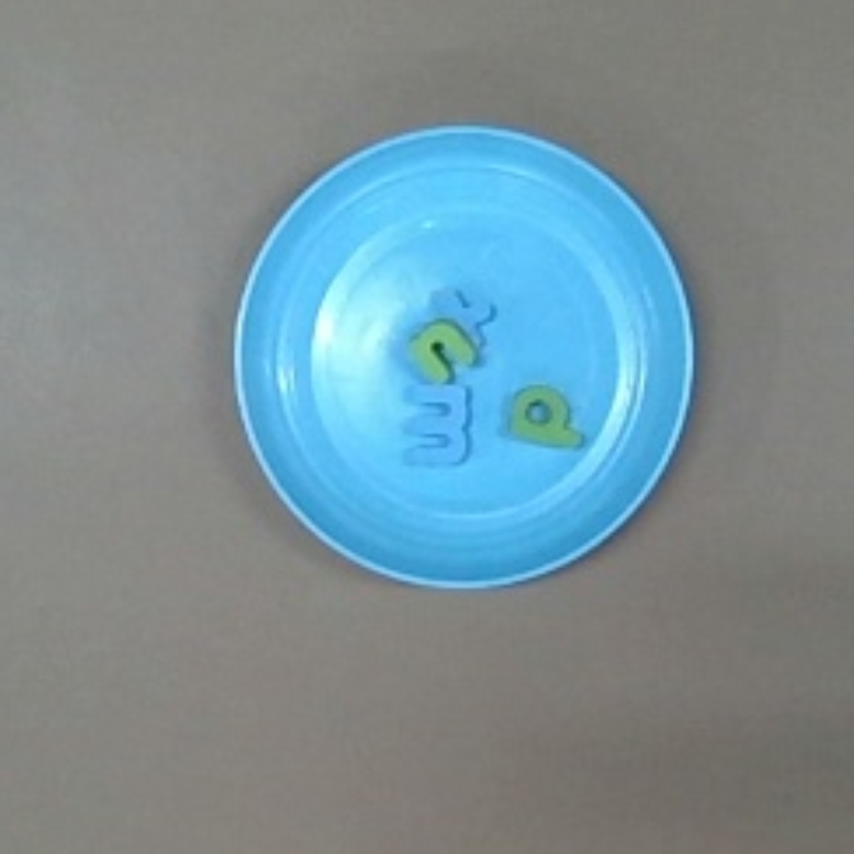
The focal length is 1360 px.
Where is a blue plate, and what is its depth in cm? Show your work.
Pixel: (334, 428)
Edge pixels: (465, 127), (465, 589)
Size in the image = 589 - 127 = 462 px
True size ≈ 20.0 cm
Distance from the camera = focal length × true size / size in the image = 1360 × 20.0 / 462 = 58.9 cm
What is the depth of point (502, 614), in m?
0.626
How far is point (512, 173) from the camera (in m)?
0.588
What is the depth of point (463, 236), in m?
0.600
